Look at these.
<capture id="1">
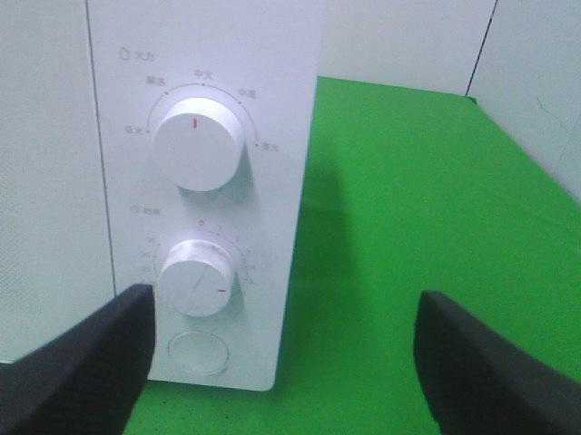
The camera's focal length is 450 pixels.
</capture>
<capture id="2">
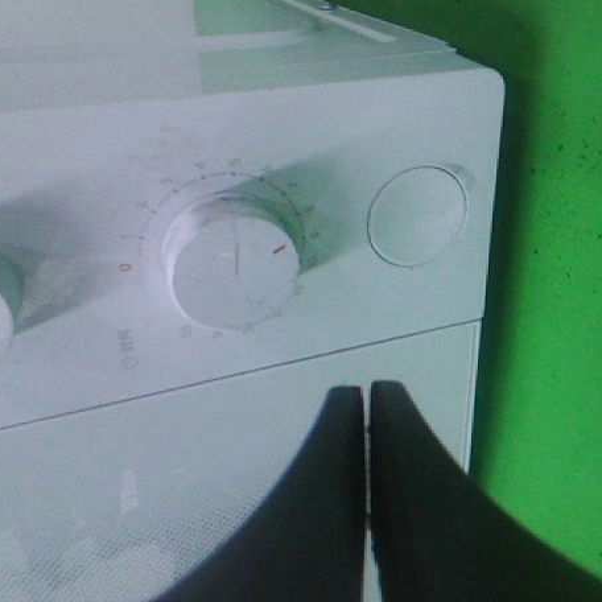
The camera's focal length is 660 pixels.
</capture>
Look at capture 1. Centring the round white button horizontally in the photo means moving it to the right.
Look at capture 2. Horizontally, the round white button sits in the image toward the right.
